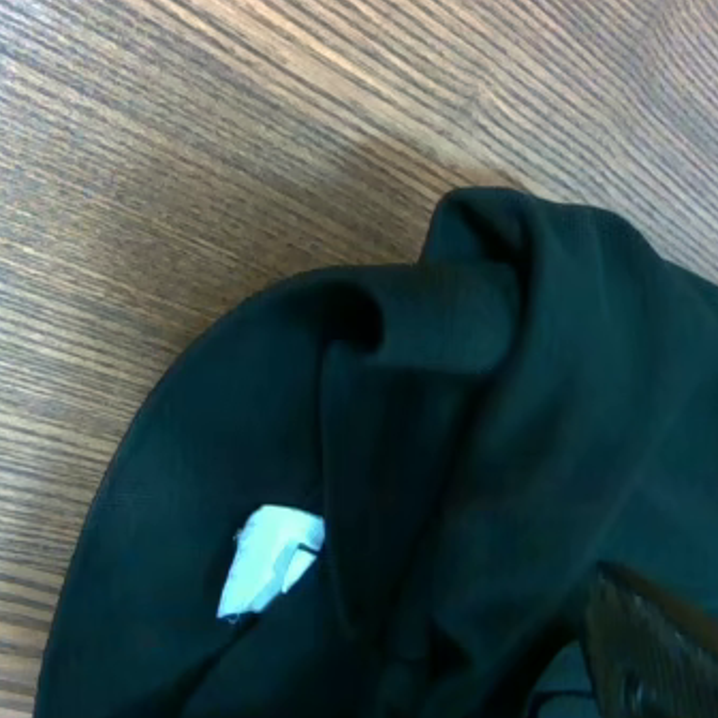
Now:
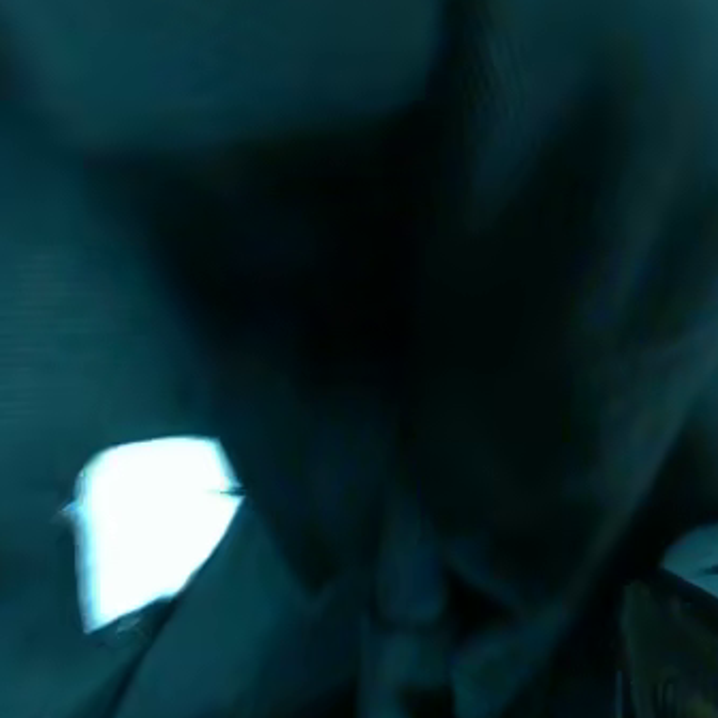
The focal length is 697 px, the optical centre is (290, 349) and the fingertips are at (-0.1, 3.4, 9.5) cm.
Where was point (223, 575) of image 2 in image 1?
[292, 605]
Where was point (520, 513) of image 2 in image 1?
[486, 604]
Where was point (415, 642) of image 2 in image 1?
[406, 677]
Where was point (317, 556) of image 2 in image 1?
[357, 608]
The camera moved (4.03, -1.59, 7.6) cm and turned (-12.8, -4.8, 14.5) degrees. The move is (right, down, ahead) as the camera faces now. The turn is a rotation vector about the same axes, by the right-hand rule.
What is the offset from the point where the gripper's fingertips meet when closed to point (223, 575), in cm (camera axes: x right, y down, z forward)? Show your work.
In image 1: (292, 605)
Lens distortion: small
Without the rotation = (292, 605) rotated by (12.8, 4.8, -14.5) degrees = (391, 426)
Parallax in x = 391 - 223 = 168 px
Pixels from centre = 391 - 290 = 101 px
Depth = (focal length * move right - pixels from centre * move ahead) / parallax = (697 * 4.03 - 101 * 7.6) / 168 = (2808.91 - 767.6) / 168 = 2041.31 / 168 = 12.2 cm
Right of the camera = (x - centre x) * depth / focal length = (223 - 290) * 12.2 / 697 = -1.2 cm
Down from the camera = (y - centre y) * depth / focal length = (575 - 349) * 12.2 / 697 = 4.0 cm
From the fingertips = (right, down, depth) - fingertips = (-1.2, 4.0, 12.2) - (-0.1, 3.4, 9.5) = (-1.1, 0.6, 2.7) cm
Is that point where the fingertips would close? no
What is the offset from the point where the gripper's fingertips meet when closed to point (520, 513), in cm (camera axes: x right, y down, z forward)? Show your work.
In image 1: (486, 604)
Lens distortion: small
Without the rotation = (486, 604) rotated by (12.8, 4.8, -14.5) degrees = (578, 382)
Parallax in y = 382 - 513 = -131 px
Pixels from centre = 382 - 349 = 33 px
Depth = (focal length * move down - pixels from centre * move ahead) / parallax = (697 * (-1.59) - 33 * 7.6) / (-131) = (-1108.23 - 250.8) / (-131) = -1359.03 / (-131) = 10.4 cm
Right of the camera = (x - centre x) * depth / focal length = (520 - 290) * 10.4 / 697 = 3.4 cm
Down from the camera = (y - centre y) * depth / focal length = (513 - 349) * 10.4 / 697 = 2.4 cm
From the fingertips = (right, down, depth) - fingertips = (3.4, 2.4, 10.4) - (-0.1, 3.4, 9.5) = (3.5, -1.0, 0.9) cm
Is that point where the fingertips would close? maybe
